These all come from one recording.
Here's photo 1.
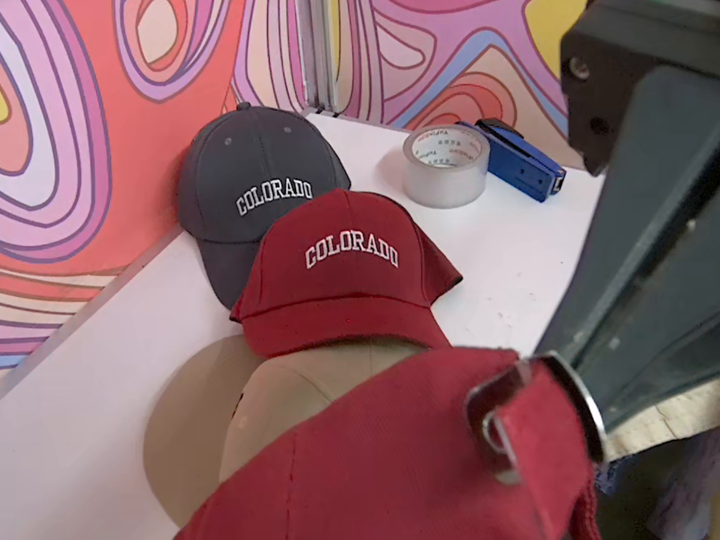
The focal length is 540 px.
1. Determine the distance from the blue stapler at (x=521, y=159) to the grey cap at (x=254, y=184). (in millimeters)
309 mm
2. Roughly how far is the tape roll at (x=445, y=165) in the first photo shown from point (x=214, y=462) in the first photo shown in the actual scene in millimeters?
414 mm
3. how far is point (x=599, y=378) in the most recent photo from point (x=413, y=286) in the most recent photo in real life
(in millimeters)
356 mm
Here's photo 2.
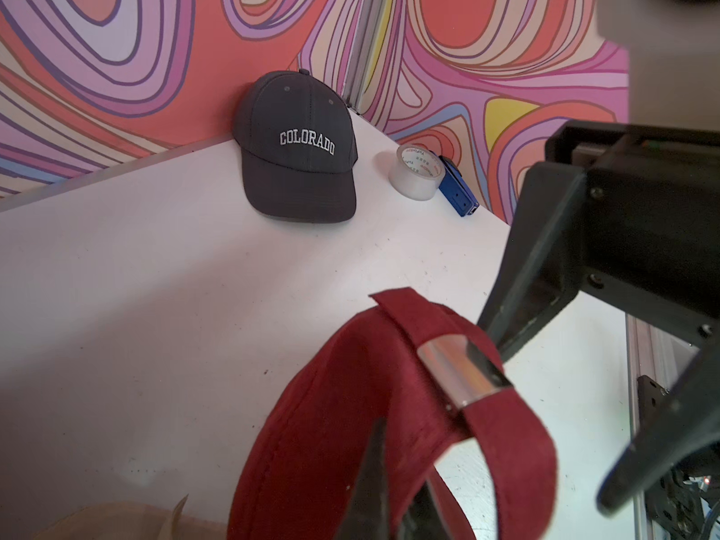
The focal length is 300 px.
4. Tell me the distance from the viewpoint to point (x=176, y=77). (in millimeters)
424 mm
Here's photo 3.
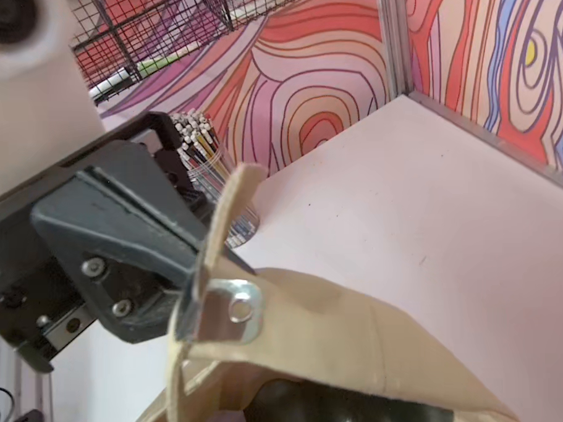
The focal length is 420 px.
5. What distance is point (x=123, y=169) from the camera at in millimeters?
166 mm
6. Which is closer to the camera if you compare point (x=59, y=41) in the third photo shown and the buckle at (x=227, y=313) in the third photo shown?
the buckle at (x=227, y=313) in the third photo shown
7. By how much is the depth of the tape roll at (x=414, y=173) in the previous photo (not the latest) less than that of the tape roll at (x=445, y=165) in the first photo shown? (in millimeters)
131 mm
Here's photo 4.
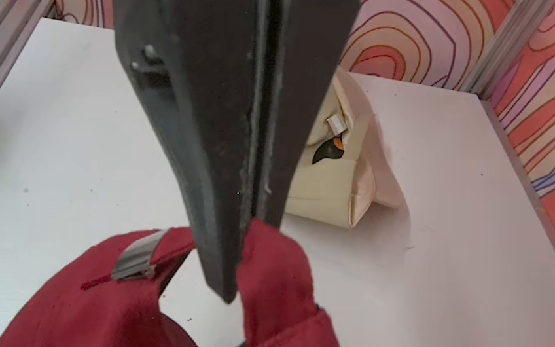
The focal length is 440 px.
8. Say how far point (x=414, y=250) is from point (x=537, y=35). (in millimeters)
423 mm
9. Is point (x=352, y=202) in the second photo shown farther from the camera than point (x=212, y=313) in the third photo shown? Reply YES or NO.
YES
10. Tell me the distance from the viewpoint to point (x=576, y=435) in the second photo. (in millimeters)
352 mm
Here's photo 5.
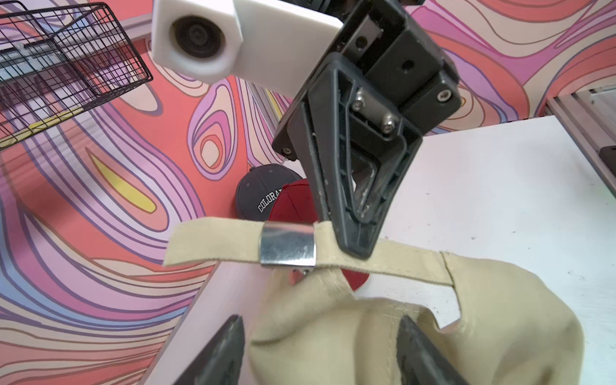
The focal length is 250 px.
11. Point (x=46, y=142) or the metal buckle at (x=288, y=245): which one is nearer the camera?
the metal buckle at (x=288, y=245)
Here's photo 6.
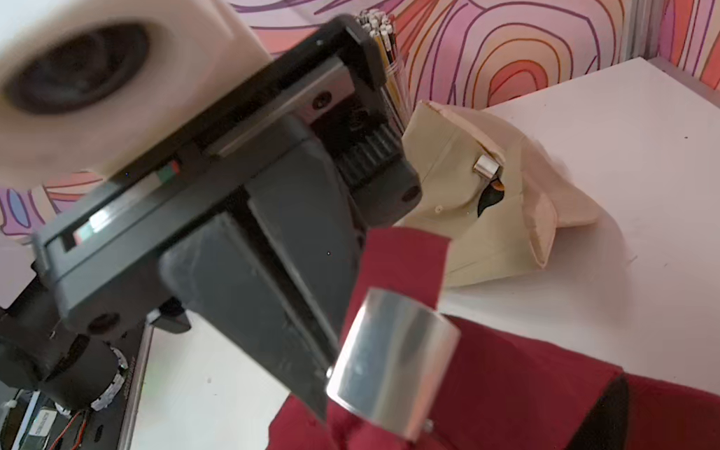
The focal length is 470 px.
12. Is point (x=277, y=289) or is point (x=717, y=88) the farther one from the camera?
point (x=717, y=88)
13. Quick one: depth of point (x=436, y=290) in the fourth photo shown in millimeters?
489 mm
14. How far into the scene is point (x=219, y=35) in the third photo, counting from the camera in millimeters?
506 mm
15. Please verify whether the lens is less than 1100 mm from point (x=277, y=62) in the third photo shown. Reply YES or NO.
YES
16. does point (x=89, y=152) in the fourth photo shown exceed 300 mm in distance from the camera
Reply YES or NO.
YES
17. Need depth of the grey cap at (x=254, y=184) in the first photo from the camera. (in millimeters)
539 mm
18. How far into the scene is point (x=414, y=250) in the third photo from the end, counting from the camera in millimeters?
516 mm
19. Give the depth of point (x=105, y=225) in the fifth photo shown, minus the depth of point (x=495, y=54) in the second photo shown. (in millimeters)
-76 mm
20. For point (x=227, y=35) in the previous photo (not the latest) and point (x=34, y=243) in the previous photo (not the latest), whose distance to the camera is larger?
point (x=34, y=243) in the previous photo (not the latest)
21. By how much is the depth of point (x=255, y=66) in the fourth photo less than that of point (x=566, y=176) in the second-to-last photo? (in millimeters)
282 mm
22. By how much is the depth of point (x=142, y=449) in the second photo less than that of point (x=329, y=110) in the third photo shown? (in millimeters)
529 mm
